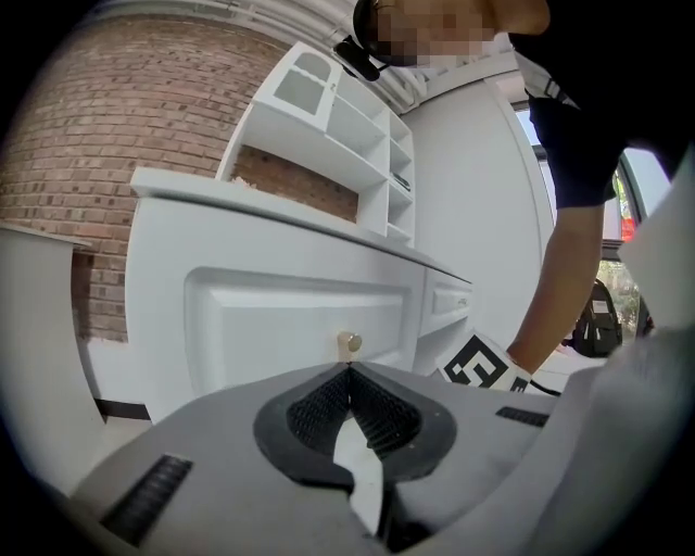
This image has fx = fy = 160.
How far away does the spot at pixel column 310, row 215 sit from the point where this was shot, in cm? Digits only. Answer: 15.9
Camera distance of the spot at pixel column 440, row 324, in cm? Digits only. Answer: 44.2
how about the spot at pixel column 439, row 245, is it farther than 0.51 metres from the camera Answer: Yes
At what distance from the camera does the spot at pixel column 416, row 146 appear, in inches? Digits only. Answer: 52.0
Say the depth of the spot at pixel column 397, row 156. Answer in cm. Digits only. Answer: 100.4
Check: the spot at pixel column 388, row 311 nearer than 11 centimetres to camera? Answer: No
